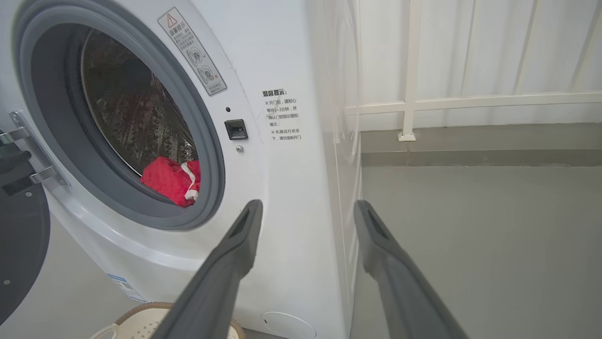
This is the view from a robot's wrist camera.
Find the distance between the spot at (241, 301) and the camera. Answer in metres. Maybe 0.398 m.
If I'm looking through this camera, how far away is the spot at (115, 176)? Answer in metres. Approximately 0.409 m.
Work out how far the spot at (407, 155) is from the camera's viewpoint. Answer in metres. 0.893 m, roughly.
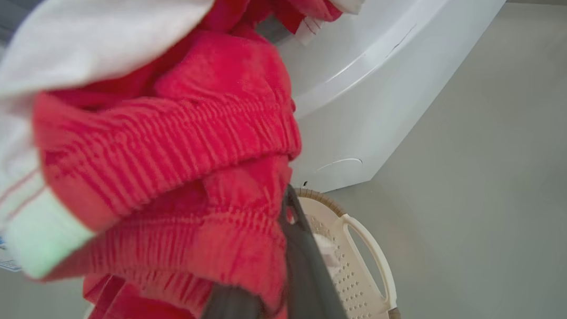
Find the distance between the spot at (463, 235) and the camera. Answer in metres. Maybe 0.460 m.
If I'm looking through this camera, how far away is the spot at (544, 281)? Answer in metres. Approximately 0.426 m.
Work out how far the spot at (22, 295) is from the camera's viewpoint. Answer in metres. 0.336 m, roughly.
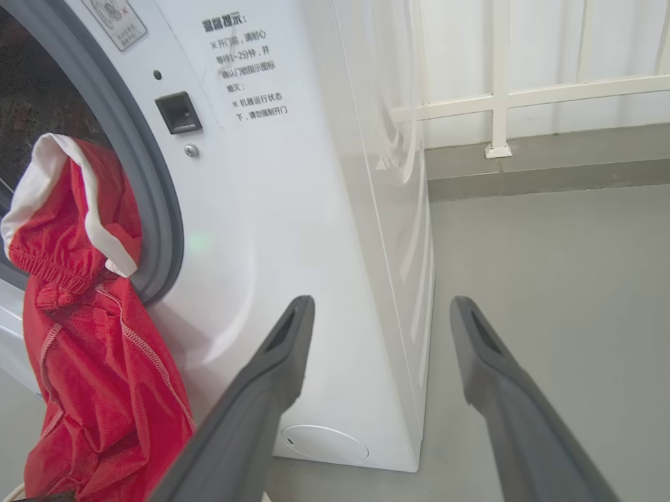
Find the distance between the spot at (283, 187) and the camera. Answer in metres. Maybe 0.187 m.
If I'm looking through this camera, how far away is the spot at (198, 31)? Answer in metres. Approximately 0.152 m.
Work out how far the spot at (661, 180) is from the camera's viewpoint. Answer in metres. 0.721 m, roughly.
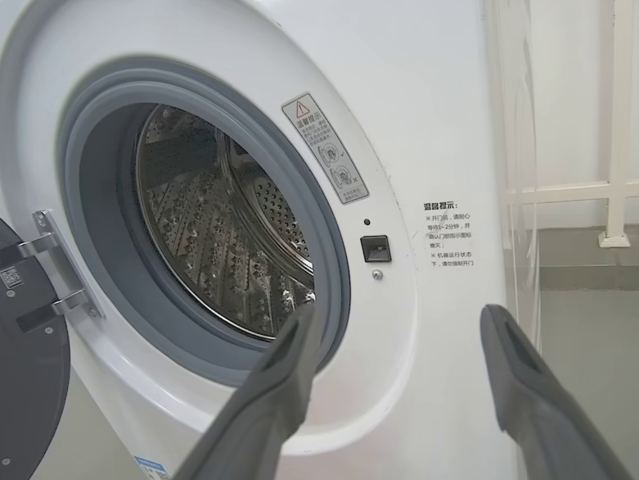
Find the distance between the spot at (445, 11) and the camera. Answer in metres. Maybe 0.193 m.
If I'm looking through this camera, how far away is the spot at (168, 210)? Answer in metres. Approximately 0.646 m.
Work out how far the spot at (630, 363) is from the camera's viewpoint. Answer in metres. 0.641 m, roughly.
